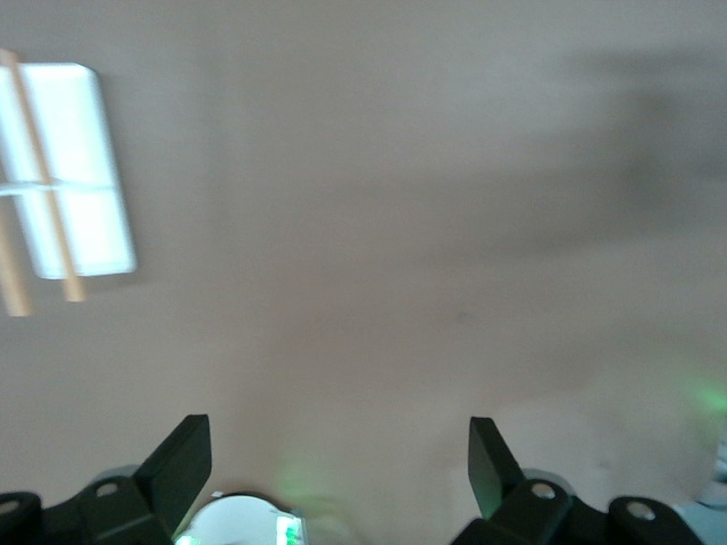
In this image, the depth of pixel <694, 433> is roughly 86.3 cm.
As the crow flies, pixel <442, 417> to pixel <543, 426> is 19.8 cm.
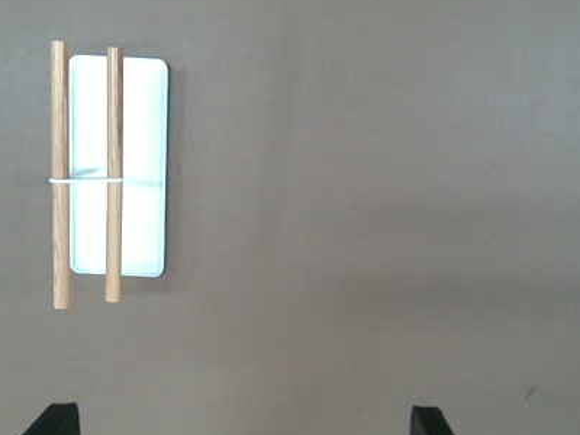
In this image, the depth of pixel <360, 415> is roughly 67.7 cm.
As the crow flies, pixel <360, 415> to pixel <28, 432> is 59.7 cm.
